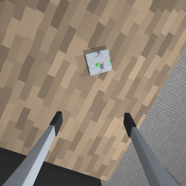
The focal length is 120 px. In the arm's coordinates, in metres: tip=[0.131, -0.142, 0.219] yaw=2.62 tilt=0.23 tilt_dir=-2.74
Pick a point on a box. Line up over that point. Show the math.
Box: at (98, 62)
Going straight down, the gripper lands at: (82, 85)
Gap right in the picture ≈ 0.054 m
Gap up in the picture ≈ 0.082 m
Picture right, in the arm's axes = (cos(yaw), sin(yaw)) = (cos(2.62), sin(2.62)) = (-0.867, 0.498)
Picture up, in the arm's axes = (-sin(yaw), cos(yaw)) = (-0.498, -0.867)
Move = gap right * picture right + gap up * picture up = 0.054 * (-0.867, 0.498) + 0.082 * (-0.498, -0.867) = (-0.088, -0.044) m
Goal = tip + move = (0.131, -0.142) + (-0.088, -0.044) = (0.043, -0.186) m
Distance to move = sqrt((-0.088)^2 + (-0.044)^2) = 0.098 m
Lined up before moving (within 0.02 m)? 0.098 >= 0.02, so no
